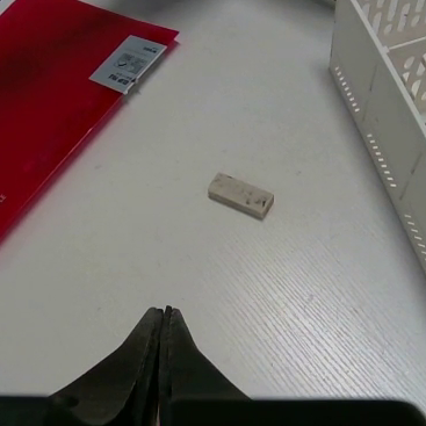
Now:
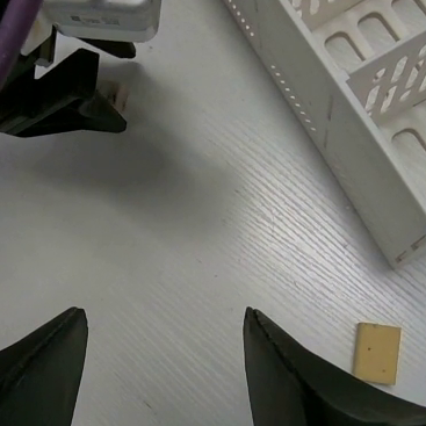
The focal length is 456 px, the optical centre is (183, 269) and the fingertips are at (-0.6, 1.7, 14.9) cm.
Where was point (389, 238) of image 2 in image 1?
out of view
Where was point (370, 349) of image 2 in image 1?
out of view
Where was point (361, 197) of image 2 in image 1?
out of view
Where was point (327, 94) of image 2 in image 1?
out of view
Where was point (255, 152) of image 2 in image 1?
[377, 282]
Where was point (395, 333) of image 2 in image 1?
out of view
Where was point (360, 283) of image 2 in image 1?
out of view
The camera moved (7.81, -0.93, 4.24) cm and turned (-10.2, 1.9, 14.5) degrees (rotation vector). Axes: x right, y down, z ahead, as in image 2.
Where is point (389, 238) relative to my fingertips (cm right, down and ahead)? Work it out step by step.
Match in image 1: out of view, so can't triangulate
Depth: about 24.7 cm
Right of the camera = (x - centre x) * depth / focal length = (389 - 183) * 24.7 / 456 = 11.2 cm
Down from the camera = (y - centre y) * depth / focal length = (238 - 269) * 24.7 / 456 = -1.7 cm
From the fingertips = (right, down, depth) - fingertips = (11.2, -1.7, 24.7) - (-0.6, 1.7, 14.9) = (11.8, -3.4, 9.8) cm
Between the fingers? no
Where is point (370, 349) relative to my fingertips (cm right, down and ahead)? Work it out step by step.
Match in image 1: out of view, so can't triangulate
Depth: about 25.5 cm
Right of the camera = (x - centre x) * depth / focal length = (370 - 183) * 25.5 / 456 = 10.5 cm
Down from the camera = (y - centre y) * depth / focal length = (349 - 269) * 25.5 / 456 = 4.5 cm
From the fingertips = (right, down, depth) - fingertips = (10.5, 4.5, 25.5) - (-0.6, 1.7, 14.9) = (11.1, 2.8, 10.6) cm
Between the fingers? no
